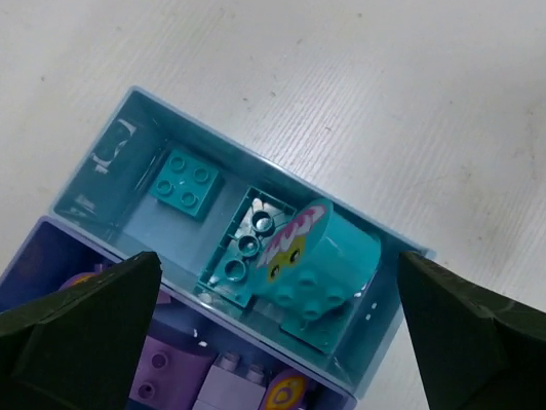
- Camera distance of the light blue bin at x=109, y=164?
(1) 336 millimeters (2) 210 millimeters (3) 536 millimeters (4) 857 millimeters
- 2
- Camera distance of pixel x=6, y=349?
(1) 74 millimeters (2) 141 millimeters (3) 39 millimeters
- 1
- Camera distance of the flat teal square plate at x=188, y=180?
(1) 337 millimeters (2) 123 millimeters (3) 172 millimeters (4) 241 millimeters
- 4
- Camera distance of the studded teal brick at x=239, y=252?
(1) 135 millimeters (2) 396 millimeters (3) 231 millimeters
- 3
- Camera distance of pixel x=297, y=244?
(1) 91 millimeters (2) 188 millimeters (3) 44 millimeters
- 2
